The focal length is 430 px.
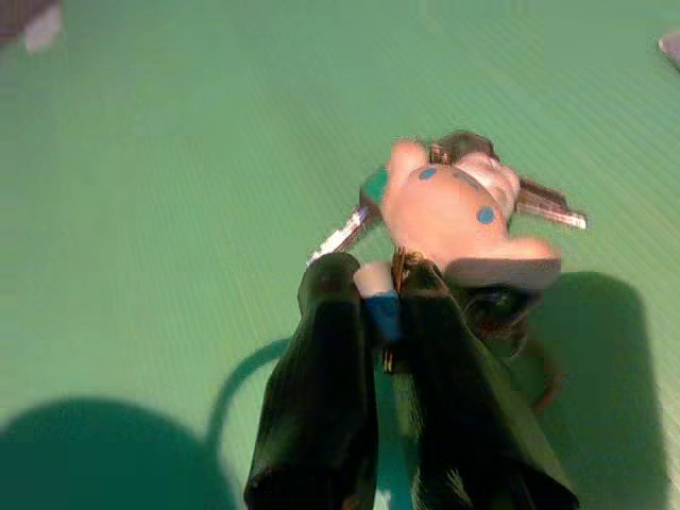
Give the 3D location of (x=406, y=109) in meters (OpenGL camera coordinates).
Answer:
(0.023, 0.047, -0.145)

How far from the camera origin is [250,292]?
136 mm

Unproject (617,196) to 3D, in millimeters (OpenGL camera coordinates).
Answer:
(73, 14, -112)

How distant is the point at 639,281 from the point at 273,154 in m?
0.118

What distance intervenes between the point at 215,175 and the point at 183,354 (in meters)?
0.067

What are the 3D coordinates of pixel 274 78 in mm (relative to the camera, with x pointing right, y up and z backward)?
(-26, 70, -174)

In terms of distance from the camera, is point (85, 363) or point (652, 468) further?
point (85, 363)

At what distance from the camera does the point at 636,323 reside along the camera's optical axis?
10.0 centimetres

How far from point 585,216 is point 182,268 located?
0.415 ft

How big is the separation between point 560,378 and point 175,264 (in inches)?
4.89

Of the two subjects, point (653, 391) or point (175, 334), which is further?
point (175, 334)

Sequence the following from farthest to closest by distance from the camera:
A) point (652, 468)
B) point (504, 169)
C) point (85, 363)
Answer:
point (85, 363) → point (504, 169) → point (652, 468)

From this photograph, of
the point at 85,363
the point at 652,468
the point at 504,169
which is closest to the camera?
the point at 652,468

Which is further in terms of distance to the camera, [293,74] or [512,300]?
[293,74]

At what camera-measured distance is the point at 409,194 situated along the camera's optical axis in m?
0.119

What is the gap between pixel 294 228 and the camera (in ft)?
0.460

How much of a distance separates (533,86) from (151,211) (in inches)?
5.63

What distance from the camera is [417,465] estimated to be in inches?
2.57

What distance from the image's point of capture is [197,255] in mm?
150

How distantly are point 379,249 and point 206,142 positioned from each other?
0.090 metres

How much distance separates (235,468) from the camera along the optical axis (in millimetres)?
118

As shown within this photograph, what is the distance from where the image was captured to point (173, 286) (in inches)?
5.85

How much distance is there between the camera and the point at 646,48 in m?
0.123
